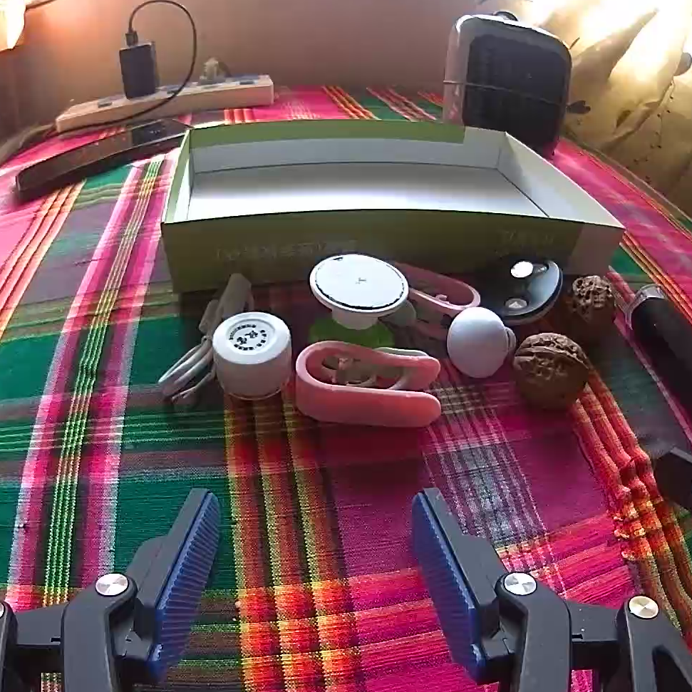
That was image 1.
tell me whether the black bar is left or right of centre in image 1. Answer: left
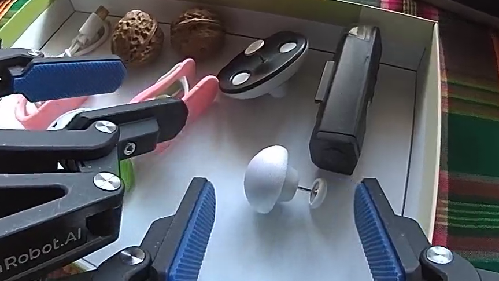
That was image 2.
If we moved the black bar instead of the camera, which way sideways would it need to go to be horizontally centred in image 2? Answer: left
